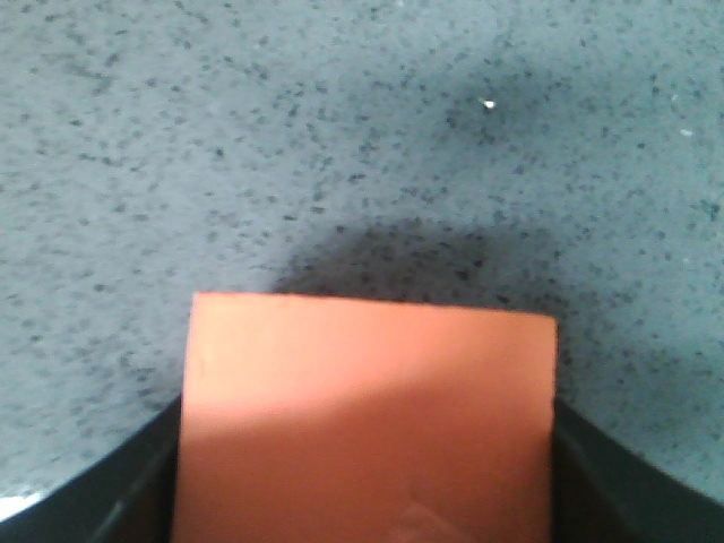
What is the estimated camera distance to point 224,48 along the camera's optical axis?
16.3 centimetres

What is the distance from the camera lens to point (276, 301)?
9.4 centimetres

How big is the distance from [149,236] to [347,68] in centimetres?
7.5

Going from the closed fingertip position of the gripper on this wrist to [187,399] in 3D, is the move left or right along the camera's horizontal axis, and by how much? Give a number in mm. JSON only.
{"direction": "left", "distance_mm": 30}

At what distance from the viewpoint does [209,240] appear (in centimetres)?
15.6

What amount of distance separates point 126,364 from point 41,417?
0.082ft

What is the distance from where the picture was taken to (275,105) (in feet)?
0.531

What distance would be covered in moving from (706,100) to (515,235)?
7.4 centimetres

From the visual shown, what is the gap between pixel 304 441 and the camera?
0.300 feet

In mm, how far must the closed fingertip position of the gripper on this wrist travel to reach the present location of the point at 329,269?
51

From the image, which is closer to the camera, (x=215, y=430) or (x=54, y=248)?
(x=215, y=430)

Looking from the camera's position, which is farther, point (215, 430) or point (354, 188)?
point (354, 188)

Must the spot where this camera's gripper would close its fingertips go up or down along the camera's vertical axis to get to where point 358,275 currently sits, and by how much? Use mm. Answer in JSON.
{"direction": "up", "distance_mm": 27}

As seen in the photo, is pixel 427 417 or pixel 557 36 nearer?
pixel 427 417

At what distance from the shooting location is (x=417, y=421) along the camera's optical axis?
0.091 metres

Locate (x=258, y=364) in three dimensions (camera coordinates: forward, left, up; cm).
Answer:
(9.3, 1.7, -1.8)

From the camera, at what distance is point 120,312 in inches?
5.99

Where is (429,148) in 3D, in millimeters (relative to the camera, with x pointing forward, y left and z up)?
(163, -21, 32)

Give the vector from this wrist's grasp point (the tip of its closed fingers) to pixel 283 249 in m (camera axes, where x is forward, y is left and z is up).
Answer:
(0.040, 0.024, 0.034)

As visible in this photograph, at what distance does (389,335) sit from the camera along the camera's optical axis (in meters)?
0.093

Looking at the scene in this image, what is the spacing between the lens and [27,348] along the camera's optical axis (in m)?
0.149

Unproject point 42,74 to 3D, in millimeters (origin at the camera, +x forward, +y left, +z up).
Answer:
(159, 89, 52)

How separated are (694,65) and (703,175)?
35mm

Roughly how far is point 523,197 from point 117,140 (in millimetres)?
117

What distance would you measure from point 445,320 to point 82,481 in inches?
2.28
